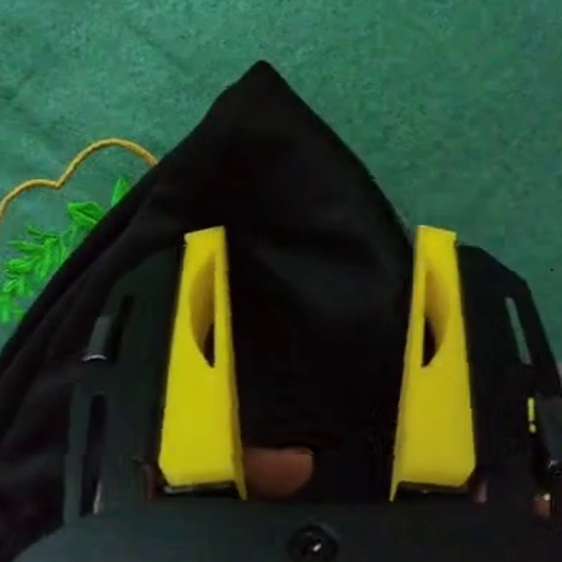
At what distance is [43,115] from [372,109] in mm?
189

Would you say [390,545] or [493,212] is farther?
[493,212]

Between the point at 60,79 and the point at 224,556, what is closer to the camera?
the point at 224,556

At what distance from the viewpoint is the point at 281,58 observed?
7.33 inches

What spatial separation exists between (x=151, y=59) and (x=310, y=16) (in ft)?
0.29

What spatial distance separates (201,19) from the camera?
0.604ft

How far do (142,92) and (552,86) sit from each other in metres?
0.23

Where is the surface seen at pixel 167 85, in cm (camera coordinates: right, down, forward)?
(-6.3, -10.2, 19.4)

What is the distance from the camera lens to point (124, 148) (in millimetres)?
204

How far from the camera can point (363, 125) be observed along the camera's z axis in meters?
0.19

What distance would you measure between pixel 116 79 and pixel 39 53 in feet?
0.20

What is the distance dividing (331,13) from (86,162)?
0.16m

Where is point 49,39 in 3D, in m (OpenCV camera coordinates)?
(-0.142, -0.137, 0.191)

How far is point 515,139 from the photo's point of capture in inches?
7.31

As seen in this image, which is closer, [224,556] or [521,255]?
[224,556]

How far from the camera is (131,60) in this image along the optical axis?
0.19m

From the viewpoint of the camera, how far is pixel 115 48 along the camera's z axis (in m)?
0.19

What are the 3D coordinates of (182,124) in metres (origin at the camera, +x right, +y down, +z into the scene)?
(-0.053, -0.081, 0.198)

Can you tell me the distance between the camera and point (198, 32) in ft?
0.61

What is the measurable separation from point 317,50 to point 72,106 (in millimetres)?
142

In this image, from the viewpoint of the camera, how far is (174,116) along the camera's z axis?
198 mm
